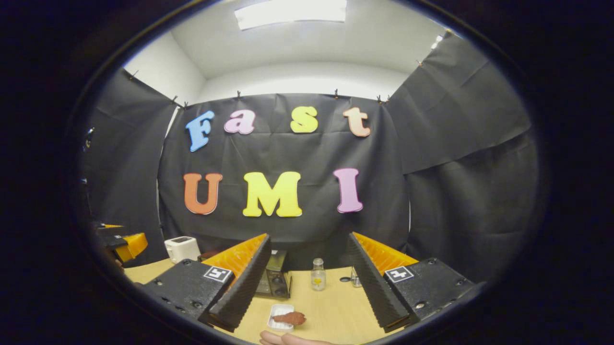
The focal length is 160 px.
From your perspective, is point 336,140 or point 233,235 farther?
point 336,140

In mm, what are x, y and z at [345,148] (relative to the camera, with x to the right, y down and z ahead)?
(250, -208, 1007)

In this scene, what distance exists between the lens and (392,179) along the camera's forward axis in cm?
96.2

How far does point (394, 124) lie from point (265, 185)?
111.7cm

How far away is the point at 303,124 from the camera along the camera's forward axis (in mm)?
1033

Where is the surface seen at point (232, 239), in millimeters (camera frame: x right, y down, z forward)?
(-460, 444, 784)

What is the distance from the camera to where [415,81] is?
0.67 metres

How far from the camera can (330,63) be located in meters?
1.60

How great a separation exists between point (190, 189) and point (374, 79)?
2342 mm

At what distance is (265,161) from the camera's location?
954mm

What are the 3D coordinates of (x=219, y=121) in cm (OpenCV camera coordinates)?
(-66.9, -46.8, 95.9)

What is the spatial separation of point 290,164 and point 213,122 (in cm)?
72.3

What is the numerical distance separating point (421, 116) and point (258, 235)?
1.33 metres

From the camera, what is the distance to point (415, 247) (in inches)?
29.02

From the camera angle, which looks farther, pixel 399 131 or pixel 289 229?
pixel 399 131

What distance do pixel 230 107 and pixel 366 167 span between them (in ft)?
3.75

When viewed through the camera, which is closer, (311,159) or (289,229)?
(289,229)

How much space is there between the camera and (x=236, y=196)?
34.23 inches

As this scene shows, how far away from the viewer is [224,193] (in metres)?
0.86

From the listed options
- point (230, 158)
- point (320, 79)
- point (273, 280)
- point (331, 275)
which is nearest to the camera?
point (273, 280)

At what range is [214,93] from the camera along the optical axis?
4.692ft

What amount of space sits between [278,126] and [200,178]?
68.1 cm

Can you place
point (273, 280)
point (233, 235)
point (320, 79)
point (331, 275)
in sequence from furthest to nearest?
1. point (320, 79)
2. point (233, 235)
3. point (331, 275)
4. point (273, 280)
